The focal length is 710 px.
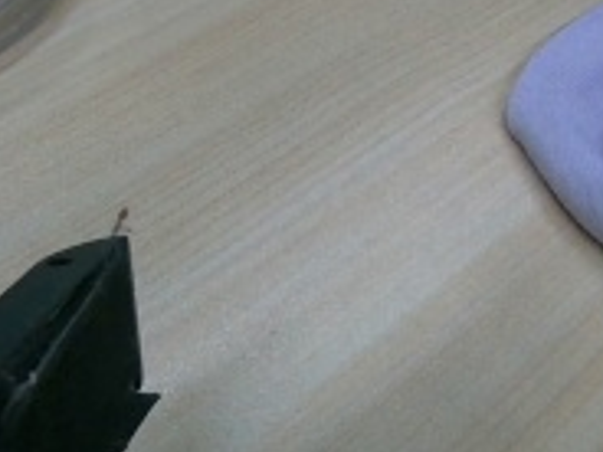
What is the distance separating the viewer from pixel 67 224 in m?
0.137

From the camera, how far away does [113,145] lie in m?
0.146

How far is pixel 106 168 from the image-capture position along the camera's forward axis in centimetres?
14.3

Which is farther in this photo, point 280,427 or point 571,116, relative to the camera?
point 571,116

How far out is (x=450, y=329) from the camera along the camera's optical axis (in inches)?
5.10

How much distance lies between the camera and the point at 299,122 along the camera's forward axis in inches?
5.96

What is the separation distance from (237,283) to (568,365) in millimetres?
63

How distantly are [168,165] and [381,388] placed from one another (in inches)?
2.40

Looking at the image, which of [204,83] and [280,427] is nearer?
[280,427]

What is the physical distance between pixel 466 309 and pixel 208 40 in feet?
0.271

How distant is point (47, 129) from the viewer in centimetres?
14.7

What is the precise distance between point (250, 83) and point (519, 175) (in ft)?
0.200

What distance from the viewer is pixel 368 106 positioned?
15.4cm

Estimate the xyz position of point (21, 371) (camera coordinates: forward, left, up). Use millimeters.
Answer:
(67, 26, -13)

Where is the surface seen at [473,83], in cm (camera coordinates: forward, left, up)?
(15.9, -3.9, 3.2)

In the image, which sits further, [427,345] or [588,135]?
[588,135]

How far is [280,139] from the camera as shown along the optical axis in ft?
0.488

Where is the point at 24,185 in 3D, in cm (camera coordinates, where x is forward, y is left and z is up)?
(14.1, 5.3, 0.8)

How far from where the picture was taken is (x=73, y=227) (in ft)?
0.449

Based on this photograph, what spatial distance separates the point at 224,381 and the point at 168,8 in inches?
3.52

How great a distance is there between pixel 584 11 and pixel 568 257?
72 mm
